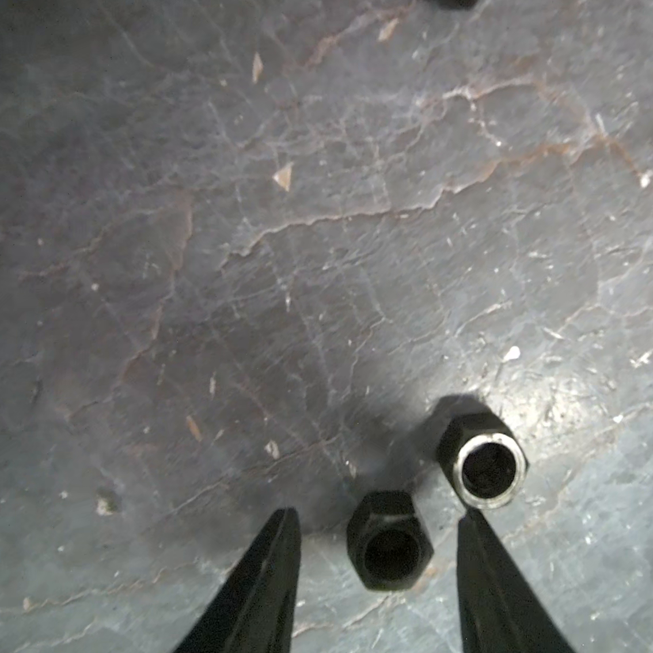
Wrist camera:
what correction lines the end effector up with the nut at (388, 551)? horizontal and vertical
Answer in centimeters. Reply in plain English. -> Shift 0.5 cm to the right and 1.4 cm down.
